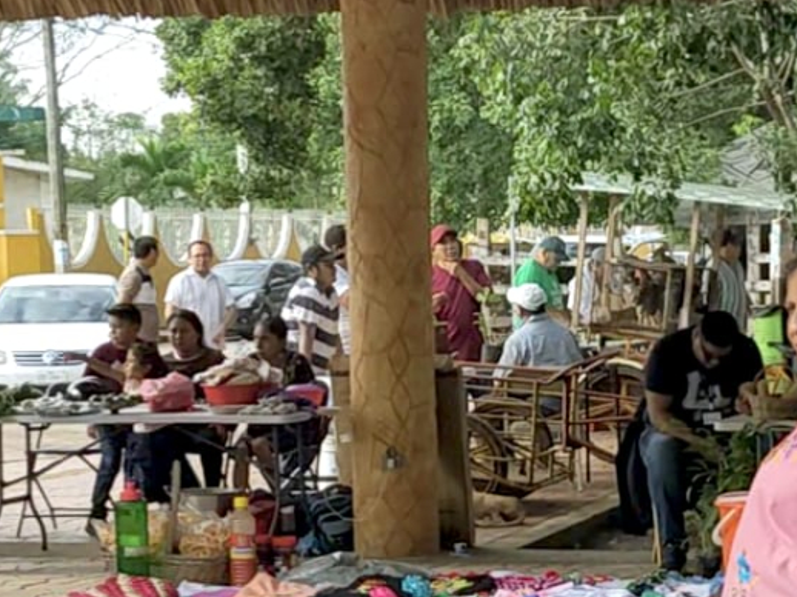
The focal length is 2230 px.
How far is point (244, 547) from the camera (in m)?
6.85
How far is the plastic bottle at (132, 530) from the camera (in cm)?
690.2
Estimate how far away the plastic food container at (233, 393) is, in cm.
1186.7
